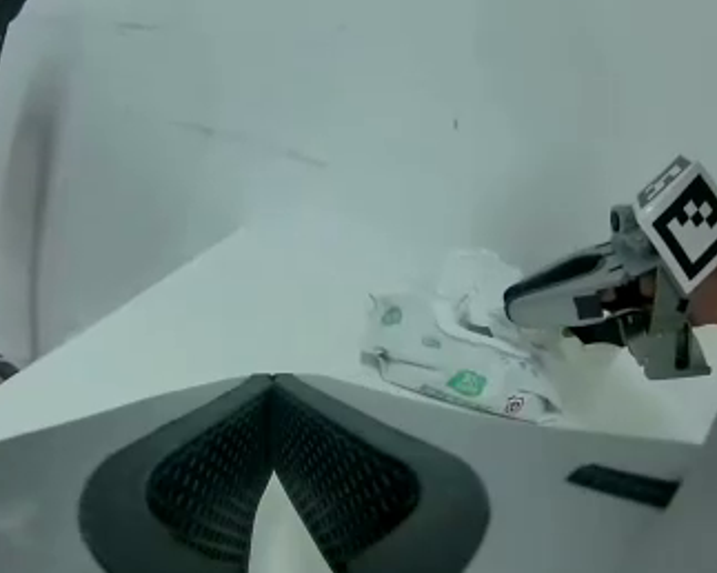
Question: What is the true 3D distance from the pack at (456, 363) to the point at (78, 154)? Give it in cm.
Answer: 67.0

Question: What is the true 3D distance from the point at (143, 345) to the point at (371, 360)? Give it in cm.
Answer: 19.0

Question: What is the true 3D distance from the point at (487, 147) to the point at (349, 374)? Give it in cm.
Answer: 37.3

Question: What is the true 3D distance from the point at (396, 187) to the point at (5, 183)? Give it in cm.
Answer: 82.0

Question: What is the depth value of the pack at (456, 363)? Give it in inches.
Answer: 11.5

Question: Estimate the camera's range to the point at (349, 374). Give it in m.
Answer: 0.287

